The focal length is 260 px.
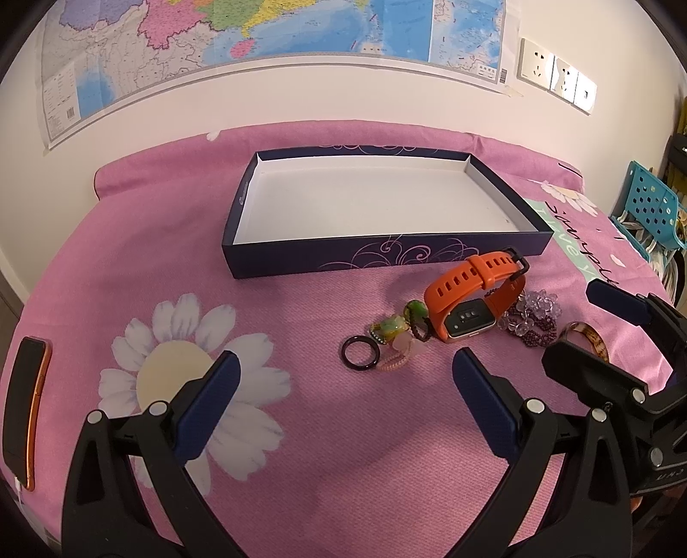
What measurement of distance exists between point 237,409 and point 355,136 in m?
0.378

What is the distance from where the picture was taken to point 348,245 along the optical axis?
0.179 meters

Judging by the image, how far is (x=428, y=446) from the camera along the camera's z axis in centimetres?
11.2

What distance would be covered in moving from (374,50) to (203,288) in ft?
1.261

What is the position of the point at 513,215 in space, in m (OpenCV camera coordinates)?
(0.197, -0.073, 0.259)

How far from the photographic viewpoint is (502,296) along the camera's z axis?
155mm

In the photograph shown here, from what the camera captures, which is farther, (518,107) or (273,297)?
(518,107)

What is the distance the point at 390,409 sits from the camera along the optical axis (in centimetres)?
12.7

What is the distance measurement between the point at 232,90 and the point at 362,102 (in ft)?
0.662

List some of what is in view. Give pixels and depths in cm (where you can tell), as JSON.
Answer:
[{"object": "brown tortoiseshell bangle", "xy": [591, 337]}, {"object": "empty dark blue box", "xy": [430, 253], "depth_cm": 19.7}, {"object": "orange watch", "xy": [472, 296]}, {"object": "black ring", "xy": [362, 353]}, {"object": "teal perforated chair", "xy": [649, 206]}]

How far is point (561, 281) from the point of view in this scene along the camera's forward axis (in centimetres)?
19.8

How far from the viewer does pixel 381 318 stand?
0.169 metres

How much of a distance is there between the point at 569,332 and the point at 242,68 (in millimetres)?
502

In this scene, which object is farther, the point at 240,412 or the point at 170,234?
the point at 170,234

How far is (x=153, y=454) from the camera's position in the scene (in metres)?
0.041

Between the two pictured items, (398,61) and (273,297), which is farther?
(398,61)

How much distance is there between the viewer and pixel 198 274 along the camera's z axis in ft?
0.616

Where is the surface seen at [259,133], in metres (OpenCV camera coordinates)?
(-0.130, -0.217, 0.340)
